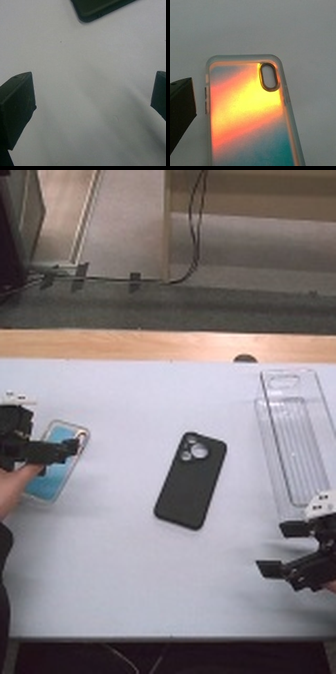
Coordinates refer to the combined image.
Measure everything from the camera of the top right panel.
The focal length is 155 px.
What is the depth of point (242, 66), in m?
0.16
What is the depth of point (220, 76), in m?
0.15
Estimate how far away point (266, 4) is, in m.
0.21
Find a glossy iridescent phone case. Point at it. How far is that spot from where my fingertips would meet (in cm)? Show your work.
Where the fingertips would meet: at (268, 83), depth ≈ 11.2 cm
Glossy iridescent phone case: at (249, 116), depth ≈ 13.8 cm
Forward = object depth − fingertip depth = 13.8 − 11.2 = 2.6 cm
Right of the fingertips ≈ -1.4 cm
Down from the fingertips ≈ 2.9 cm
Total distance = √(forward² + right² + down²) = √(2.6² + (-1.4)² + 2.9²) = 4.1 cm
